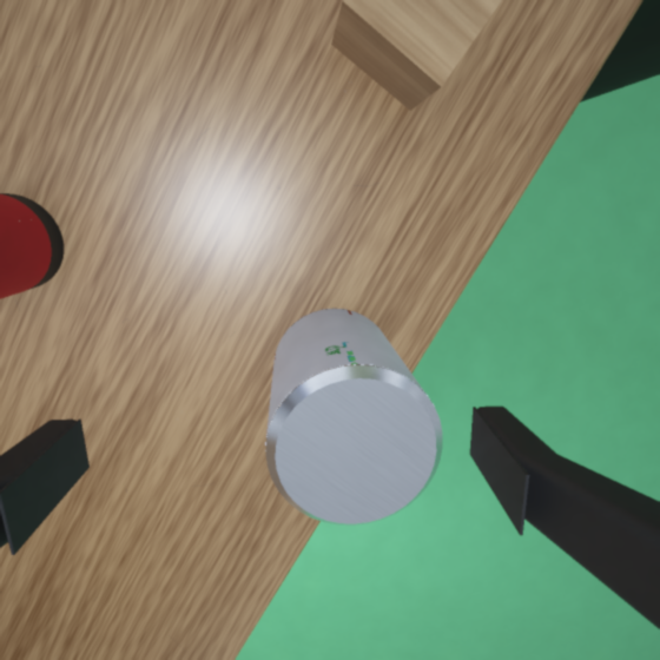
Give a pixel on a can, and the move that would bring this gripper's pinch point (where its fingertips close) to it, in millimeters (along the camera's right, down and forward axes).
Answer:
[348,422], offset (20, 10, 67)

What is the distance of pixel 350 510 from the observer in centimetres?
19.3

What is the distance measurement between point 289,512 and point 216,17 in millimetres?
301

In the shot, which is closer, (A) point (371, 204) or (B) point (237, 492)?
(A) point (371, 204)

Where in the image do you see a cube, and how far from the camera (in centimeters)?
[409, 40], 19.7 centimeters

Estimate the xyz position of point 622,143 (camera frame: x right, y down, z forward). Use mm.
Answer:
(686, -437, 1073)

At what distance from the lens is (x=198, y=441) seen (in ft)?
0.98

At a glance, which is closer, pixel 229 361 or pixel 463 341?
pixel 229 361

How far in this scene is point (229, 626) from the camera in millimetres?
340

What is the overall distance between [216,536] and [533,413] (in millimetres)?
1123

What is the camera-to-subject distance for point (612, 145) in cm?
107.2

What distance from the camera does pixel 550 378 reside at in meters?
1.22

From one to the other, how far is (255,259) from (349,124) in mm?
93

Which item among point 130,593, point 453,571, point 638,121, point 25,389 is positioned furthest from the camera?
point 453,571

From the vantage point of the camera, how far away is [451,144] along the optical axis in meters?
0.26

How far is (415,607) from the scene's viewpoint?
1.39 m

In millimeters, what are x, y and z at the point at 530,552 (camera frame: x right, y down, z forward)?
(600, 664, 1369)

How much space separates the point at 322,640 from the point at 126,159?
5.065 ft

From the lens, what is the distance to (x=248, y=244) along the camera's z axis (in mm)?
268
